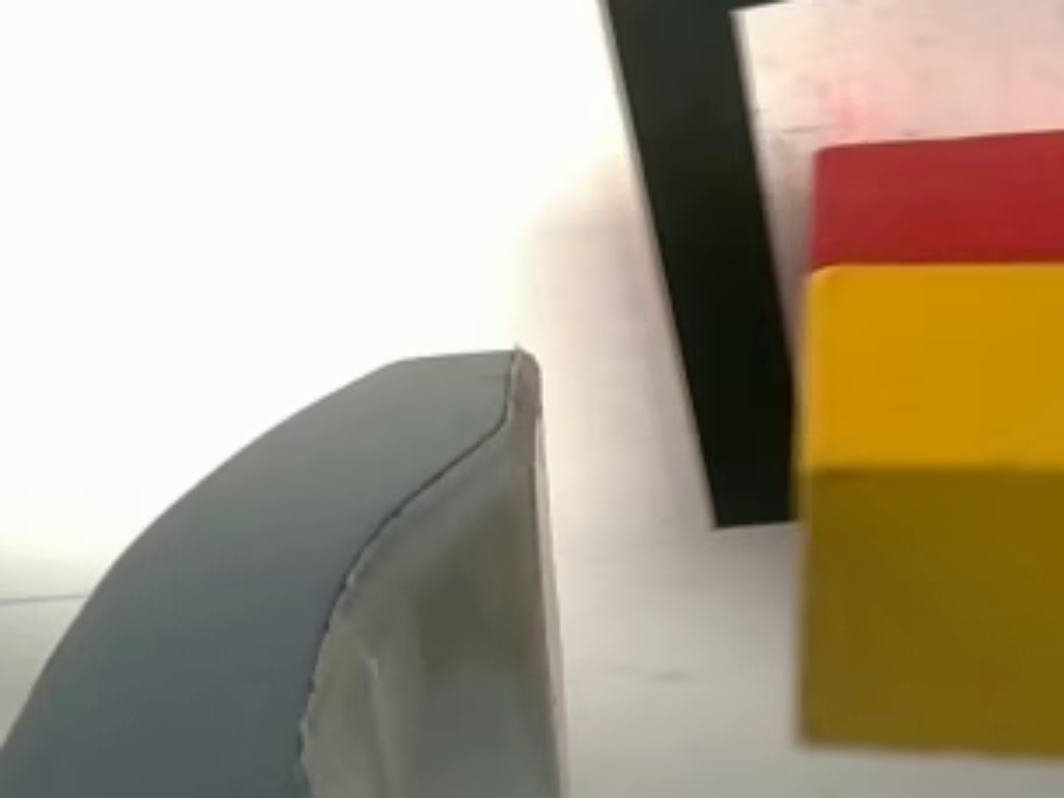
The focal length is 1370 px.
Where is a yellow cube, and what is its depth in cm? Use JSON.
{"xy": [1016, 453], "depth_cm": 12.8}
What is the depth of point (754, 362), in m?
0.218
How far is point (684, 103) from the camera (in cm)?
19.4
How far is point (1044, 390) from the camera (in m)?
0.136
